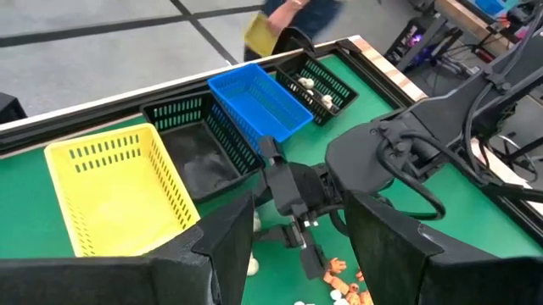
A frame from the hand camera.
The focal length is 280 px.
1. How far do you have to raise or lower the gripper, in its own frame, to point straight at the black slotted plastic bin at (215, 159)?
9.4 cm down
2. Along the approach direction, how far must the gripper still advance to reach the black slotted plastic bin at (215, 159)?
29.9 cm
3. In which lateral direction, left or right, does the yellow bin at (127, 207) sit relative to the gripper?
left
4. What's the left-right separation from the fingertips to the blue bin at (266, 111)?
2.6 cm left
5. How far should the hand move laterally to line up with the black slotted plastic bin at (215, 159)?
10.1 cm left
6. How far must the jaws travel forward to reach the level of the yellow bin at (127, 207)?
19.7 cm
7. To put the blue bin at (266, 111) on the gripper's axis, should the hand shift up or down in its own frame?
down
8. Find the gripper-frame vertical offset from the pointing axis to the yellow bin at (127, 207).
11.8 cm down
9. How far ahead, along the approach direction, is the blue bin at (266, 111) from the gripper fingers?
42.6 cm
